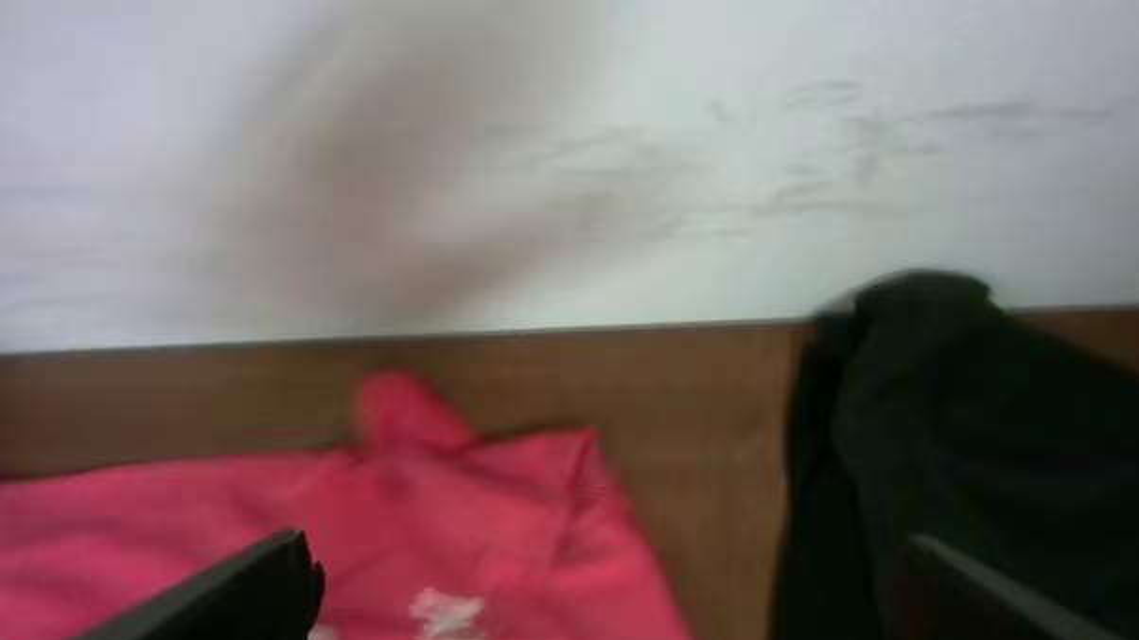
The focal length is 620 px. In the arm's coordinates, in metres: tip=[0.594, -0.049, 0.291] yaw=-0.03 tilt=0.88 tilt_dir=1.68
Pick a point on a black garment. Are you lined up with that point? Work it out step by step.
Black garment: at (981, 438)
Spot straight below the gripper: (685, 610)
Offset right in the image: about 0.169 m
Offset up in the image: about 0.086 m
Image right, in the arm's axes = (cos(yaw), sin(yaw)) = (cos(-0.03), sin(-0.03)) = (1.000, -0.030)
Image up, in the arm's axes = (-sin(yaw), cos(yaw)) = (0.030, 1.000)
Move = offset right * image right + offset up * image up = 0.169 * (1.000, -0.030) + 0.086 * (0.030, 1.000) = (0.172, 0.081) m
New position = tip + move = (0.594, -0.049) + (0.172, 0.081) = (0.766, 0.032) m
Length of the move = sqrt(0.172^2 + 0.081^2) = 0.190 m
Lined up (within 0.02 m)? 0.190 >= 0.02, so no
